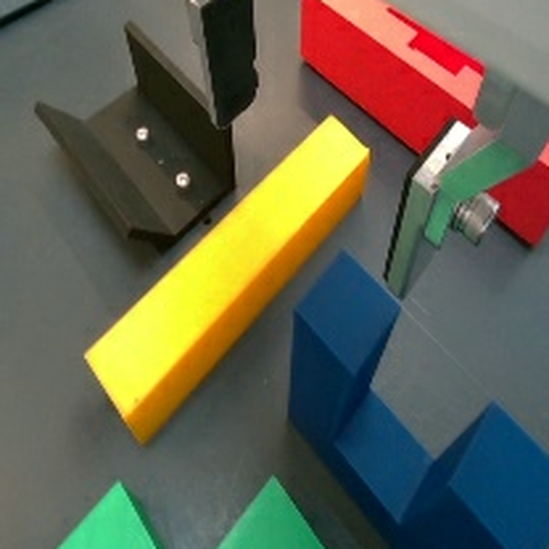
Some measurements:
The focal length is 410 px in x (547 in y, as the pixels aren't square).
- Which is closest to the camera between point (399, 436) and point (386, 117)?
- Point (399, 436).
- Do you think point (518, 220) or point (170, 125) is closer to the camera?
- Point (518, 220).
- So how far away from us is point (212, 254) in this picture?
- Roughly 24.5 cm.
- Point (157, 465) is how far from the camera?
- Roughly 23.3 cm.
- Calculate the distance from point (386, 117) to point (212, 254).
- Roughly 17.9 cm.
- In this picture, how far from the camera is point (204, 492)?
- Roughly 22.7 cm.
